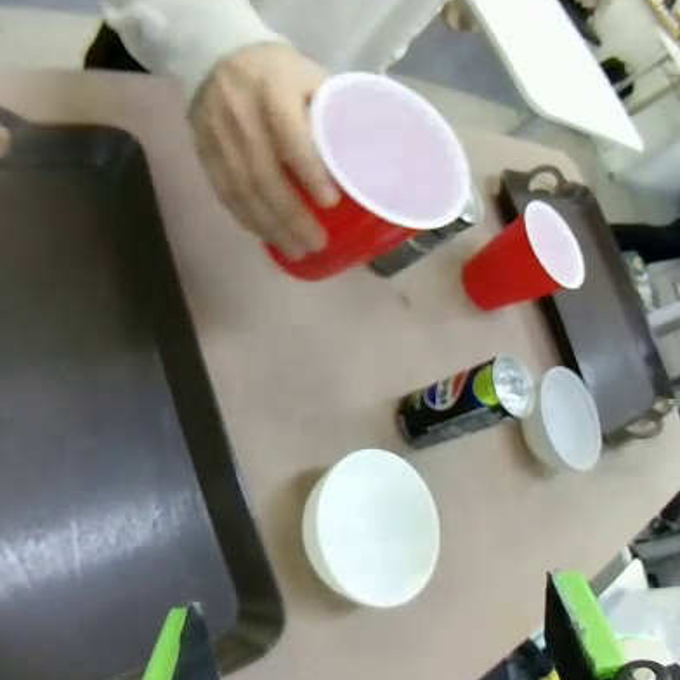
the red cup at (x=533, y=261) span across	0.079 m.
